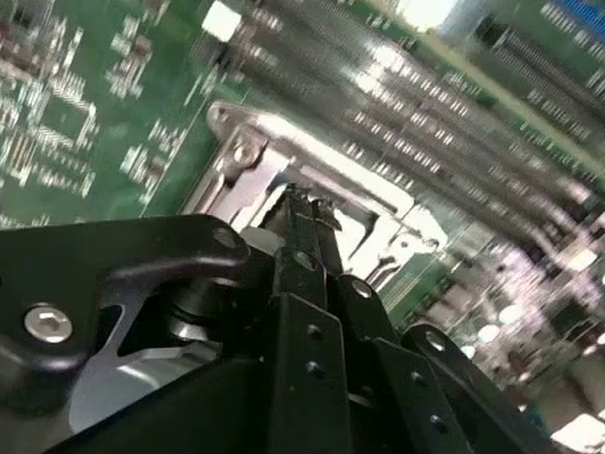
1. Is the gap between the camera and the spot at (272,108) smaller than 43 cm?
Yes
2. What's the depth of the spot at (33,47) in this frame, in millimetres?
It's about 160 mm away.
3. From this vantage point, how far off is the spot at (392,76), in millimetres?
It's about 173 mm away.
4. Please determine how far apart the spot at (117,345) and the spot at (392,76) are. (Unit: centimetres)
12.3 cm or so.
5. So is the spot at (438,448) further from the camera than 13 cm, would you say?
No
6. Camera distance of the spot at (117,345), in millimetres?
About 91 mm.
